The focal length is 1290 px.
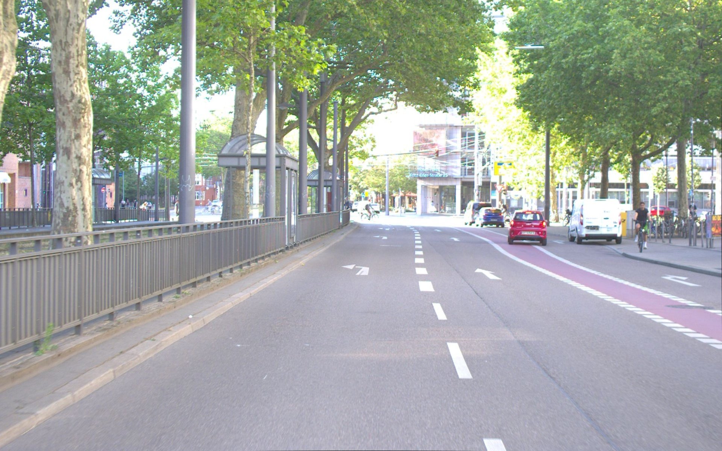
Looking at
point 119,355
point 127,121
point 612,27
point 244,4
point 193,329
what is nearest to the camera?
point 119,355

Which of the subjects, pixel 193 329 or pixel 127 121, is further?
pixel 127 121

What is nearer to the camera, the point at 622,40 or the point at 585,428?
the point at 585,428

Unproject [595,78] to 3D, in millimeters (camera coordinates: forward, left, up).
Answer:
(61297, -11247, 6747)

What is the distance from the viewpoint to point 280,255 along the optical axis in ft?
101

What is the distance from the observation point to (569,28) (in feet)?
201

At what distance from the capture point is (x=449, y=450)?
28.0 ft

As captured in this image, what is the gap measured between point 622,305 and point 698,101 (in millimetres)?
47075

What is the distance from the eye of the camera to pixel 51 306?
35.4ft

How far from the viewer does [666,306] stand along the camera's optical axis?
71.3ft

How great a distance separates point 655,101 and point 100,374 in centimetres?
5140

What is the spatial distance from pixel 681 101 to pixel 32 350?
52.1 m

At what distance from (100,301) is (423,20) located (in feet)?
109

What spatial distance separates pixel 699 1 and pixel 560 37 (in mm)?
9152

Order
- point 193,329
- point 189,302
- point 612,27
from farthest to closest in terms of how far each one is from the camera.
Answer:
point 612,27, point 189,302, point 193,329

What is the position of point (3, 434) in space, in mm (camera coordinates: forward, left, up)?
(8313, 2289, -1371)

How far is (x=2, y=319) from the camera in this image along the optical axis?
9503 millimetres

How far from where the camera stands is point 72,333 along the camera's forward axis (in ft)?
37.8

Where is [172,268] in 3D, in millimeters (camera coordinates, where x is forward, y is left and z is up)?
(16401, 2374, -598)

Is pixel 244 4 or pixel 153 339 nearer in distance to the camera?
pixel 153 339

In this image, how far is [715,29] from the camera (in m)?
62.5

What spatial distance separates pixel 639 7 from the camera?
2384 inches

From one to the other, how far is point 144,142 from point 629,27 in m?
29.5
